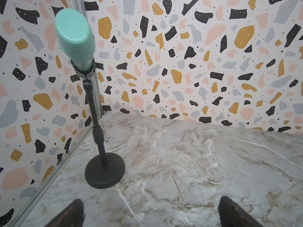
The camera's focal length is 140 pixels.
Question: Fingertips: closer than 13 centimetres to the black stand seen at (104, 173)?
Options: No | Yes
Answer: No

